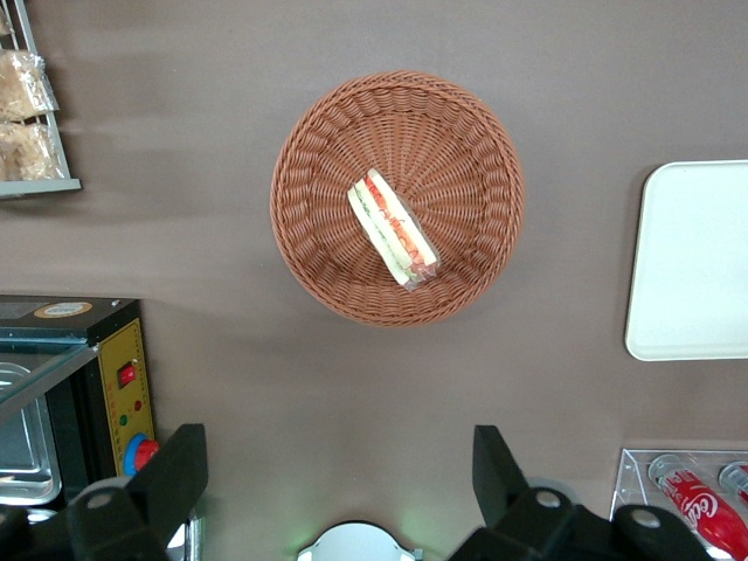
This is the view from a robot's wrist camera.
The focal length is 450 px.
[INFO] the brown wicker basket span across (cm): 28.9
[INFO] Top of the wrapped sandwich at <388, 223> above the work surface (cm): 13.0
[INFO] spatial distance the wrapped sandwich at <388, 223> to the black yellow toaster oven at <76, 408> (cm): 41.5
